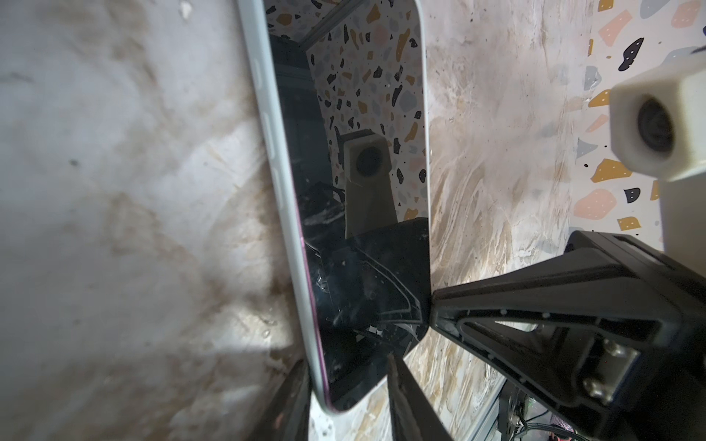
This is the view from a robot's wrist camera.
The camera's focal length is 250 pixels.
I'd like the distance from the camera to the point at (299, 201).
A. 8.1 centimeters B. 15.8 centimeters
A. 8.1 centimeters

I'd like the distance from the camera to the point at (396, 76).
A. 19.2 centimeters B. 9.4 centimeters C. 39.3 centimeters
B. 9.4 centimeters

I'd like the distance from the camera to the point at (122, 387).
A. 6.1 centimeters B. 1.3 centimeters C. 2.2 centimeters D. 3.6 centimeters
A. 6.1 centimeters

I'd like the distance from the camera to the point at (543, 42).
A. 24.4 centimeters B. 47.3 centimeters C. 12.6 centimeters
A. 24.4 centimeters

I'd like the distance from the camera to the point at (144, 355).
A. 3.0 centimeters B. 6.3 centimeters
B. 6.3 centimeters

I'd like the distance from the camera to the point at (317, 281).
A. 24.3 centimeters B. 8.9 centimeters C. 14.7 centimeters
B. 8.9 centimeters

